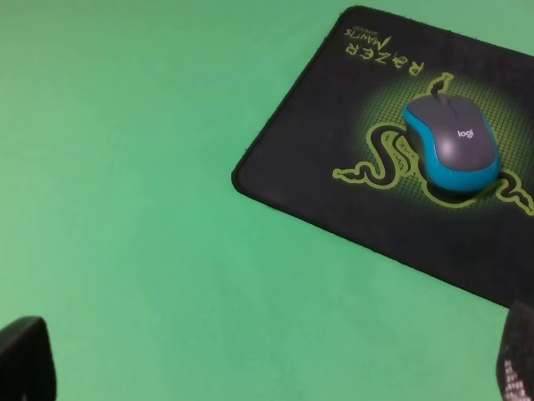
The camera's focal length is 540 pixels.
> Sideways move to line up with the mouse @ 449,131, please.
right by 0.144 m
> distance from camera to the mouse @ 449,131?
0.403 m
